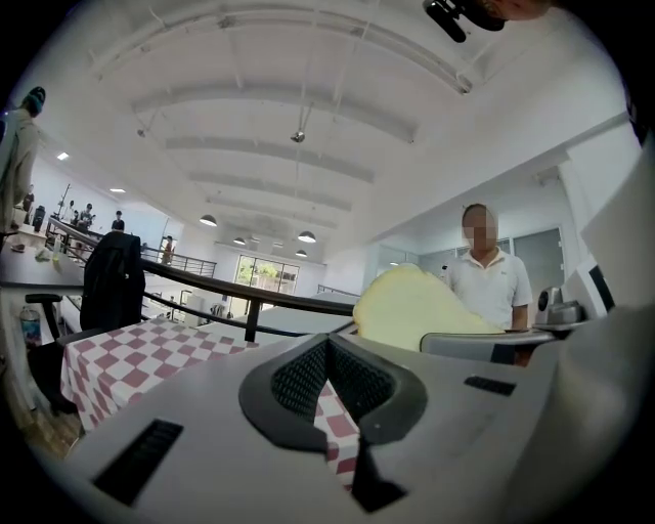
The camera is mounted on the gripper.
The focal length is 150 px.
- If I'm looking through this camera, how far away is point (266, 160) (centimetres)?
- 316.6 centimetres.
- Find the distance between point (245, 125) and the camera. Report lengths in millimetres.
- 2231 millimetres.
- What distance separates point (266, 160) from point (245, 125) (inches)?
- 38.7 inches.
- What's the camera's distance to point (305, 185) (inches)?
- 158.2 inches.
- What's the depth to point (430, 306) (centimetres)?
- 12.2 centimetres.
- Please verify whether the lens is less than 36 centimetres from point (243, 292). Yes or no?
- No.
